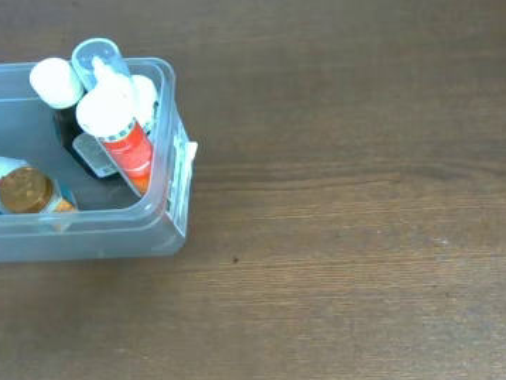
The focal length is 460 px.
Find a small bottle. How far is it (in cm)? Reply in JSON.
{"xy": [57, 84], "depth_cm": 32.1}
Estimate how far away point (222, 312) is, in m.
0.374
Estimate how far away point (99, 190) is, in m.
0.420
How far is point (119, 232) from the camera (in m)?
0.327
